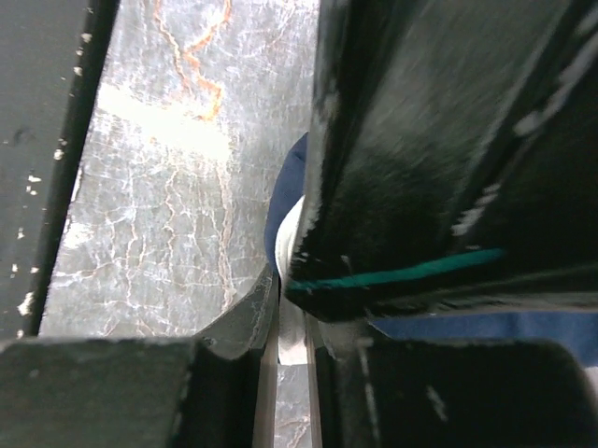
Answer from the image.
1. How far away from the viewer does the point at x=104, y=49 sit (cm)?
approx. 12.6 cm
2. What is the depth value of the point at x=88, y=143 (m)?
approx. 0.137 m
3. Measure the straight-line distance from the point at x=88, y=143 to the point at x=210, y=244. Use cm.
approx. 6.0 cm
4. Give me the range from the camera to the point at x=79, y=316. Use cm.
approx. 16.4 cm
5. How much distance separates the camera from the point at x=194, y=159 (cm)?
approx. 14.0 cm
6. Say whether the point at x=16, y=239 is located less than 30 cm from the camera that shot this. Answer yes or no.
yes
